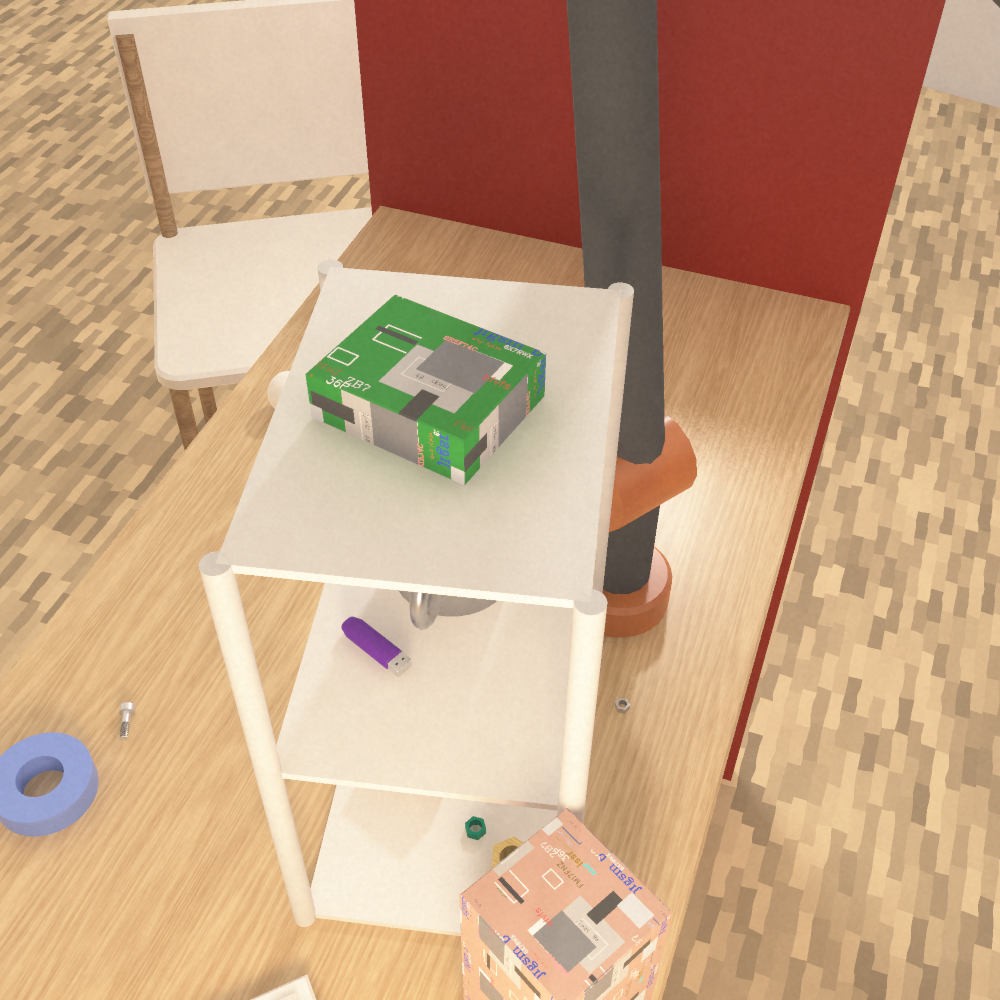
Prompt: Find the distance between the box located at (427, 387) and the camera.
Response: approximately 55.5 centimeters

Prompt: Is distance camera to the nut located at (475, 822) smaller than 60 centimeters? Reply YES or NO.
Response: NO

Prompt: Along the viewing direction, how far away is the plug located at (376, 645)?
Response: approximately 68.7 centimeters

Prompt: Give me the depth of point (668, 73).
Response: approximately 111.5 centimeters

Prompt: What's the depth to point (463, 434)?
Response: approximately 53.3 centimeters

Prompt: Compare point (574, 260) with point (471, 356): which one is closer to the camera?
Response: point (471, 356)

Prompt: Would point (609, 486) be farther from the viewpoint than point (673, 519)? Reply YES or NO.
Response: NO

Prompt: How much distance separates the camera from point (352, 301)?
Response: approximately 64.8 centimeters

